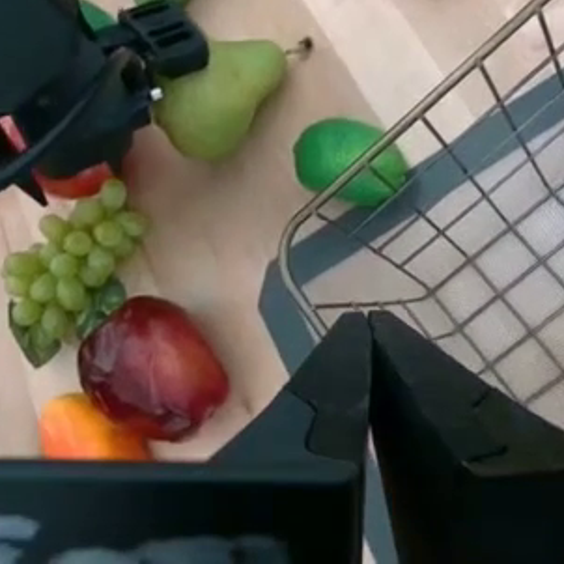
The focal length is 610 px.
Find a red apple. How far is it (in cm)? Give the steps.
Position in the image: (150, 370)
Edges: (105, 323), (204, 422)
Size in the image = sqrt((204 - 105)^2 + (422 - 323)^2) = 140 px
Physical size: about 8.1 cm
Distance = focal length * physical size / size in the image = 610 * 8.1 / 140 = 35.3 cm
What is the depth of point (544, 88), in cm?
33.4
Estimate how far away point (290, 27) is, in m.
0.41
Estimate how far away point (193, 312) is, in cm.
40.5
